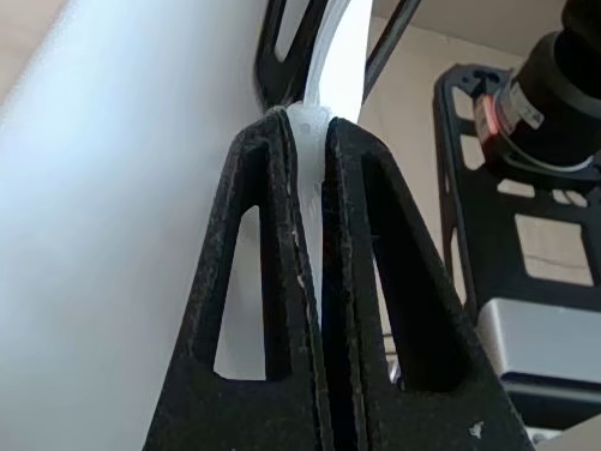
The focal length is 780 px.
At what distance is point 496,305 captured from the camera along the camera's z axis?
0.512 m

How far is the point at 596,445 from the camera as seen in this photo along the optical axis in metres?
0.384

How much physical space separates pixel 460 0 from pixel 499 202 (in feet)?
3.185

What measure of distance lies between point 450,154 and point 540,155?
6.3cm

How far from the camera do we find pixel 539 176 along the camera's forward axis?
0.582 meters

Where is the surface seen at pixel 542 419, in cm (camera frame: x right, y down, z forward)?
(14.7, 11.7, 49.8)

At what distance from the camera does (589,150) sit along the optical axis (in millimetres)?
567

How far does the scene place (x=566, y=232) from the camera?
582 millimetres

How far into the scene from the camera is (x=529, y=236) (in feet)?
1.867

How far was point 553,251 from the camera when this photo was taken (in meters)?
0.567

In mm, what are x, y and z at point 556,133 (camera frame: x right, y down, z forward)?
(177, -65, 555)

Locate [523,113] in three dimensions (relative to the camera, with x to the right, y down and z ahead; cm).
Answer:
(15.7, -8.1, 56.1)

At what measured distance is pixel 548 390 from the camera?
49.7cm

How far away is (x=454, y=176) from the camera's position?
56.9 cm
